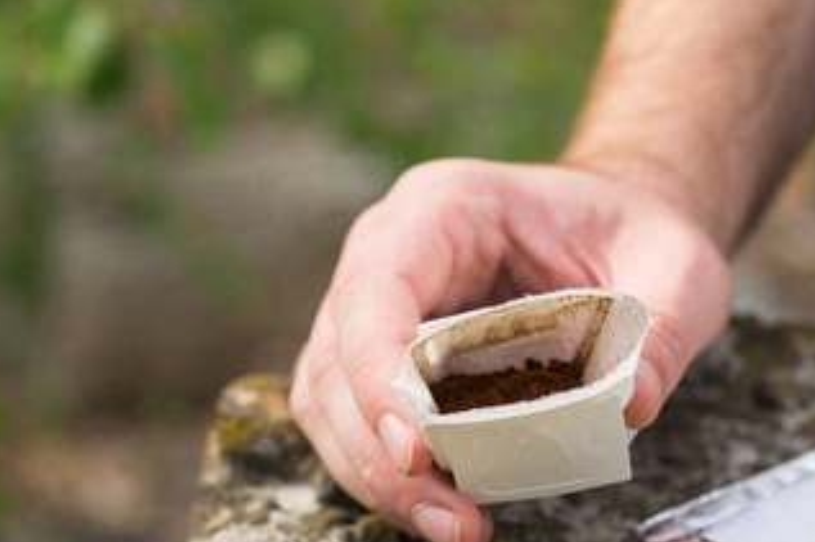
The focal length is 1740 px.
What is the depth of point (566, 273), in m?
0.606
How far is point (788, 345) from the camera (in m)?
0.694
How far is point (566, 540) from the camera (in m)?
0.592
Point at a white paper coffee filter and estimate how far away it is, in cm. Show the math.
Location: (543, 422)
Edge pixels: (428, 437), (644, 337)
Size in the image = sqrt((644 - 428)^2 + (437 - 337)^2) = 238 px
True size: about 7.0 cm
Depth = focal length * true size / size in the image = 1740 * 7.0 / 238 = 51.2 cm
